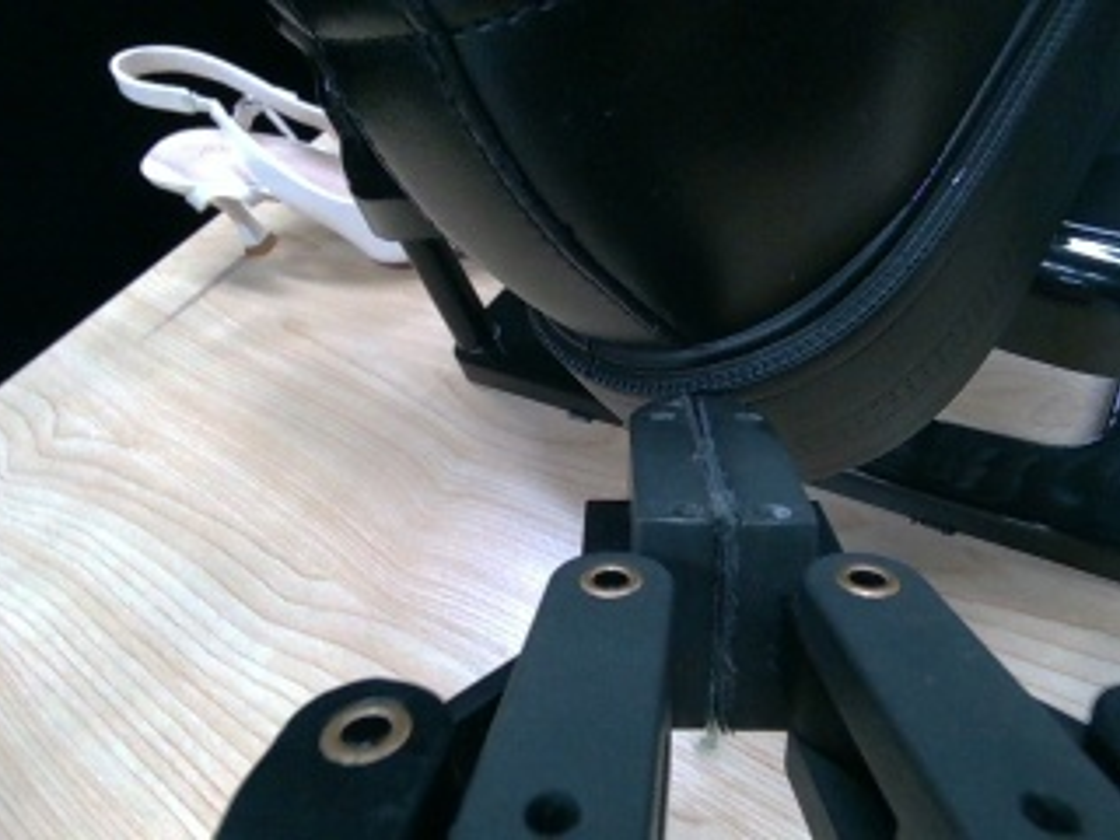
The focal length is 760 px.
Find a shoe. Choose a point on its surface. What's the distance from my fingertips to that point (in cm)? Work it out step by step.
Where the fingertips would meet: at (691, 463), depth ≈ 11.2 cm
Shoe: at (232, 166), depth ≈ 39.3 cm
Forward = object depth - fingertip depth = 39.3 - 11.2 = 28.1 cm
Right of the fingertips ≈ -21.6 cm
Down from the fingertips ≈ -13.8 cm
Distance = √(forward² + right² + down²) = √(28.1² + (-21.6)² + (-13.8)²) = 38.0 cm
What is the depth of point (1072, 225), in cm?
12.7
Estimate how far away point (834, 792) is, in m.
0.070
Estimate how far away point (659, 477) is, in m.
0.087
